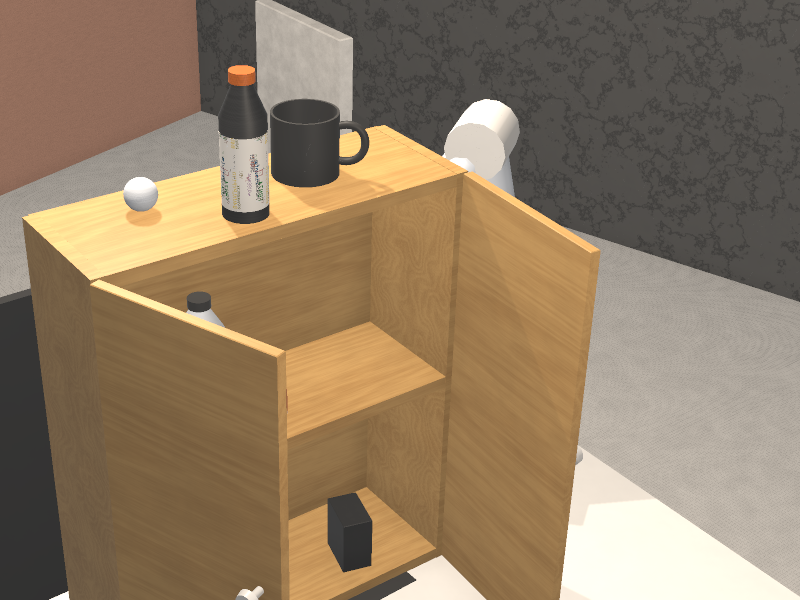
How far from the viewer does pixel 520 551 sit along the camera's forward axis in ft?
5.834

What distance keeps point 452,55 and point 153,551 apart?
11.544 ft

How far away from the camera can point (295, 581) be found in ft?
6.199

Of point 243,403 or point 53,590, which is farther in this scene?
point 53,590

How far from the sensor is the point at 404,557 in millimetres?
1941

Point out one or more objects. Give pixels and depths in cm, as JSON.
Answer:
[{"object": "ball", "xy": [140, 194], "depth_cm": 151.8}, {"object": "mug", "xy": [309, 144], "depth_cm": 158.7}]

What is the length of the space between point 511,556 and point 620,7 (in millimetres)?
2916

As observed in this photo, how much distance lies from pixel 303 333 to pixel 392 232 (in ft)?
0.631

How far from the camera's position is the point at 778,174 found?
425.5cm

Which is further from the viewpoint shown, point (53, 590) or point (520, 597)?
point (53, 590)

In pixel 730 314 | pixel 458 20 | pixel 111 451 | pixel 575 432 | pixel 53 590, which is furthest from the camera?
pixel 458 20

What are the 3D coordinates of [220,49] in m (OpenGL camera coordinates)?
(-0.739, 1.032, -5.476)

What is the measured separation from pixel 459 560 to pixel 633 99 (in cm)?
282.1

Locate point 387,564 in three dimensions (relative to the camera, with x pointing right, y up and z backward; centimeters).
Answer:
(-1.8, -38.3, -192.7)

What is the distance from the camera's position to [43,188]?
4.973 meters

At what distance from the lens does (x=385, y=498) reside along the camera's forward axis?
204.3 cm

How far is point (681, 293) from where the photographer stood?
4417mm

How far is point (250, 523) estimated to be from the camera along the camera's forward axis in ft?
4.620
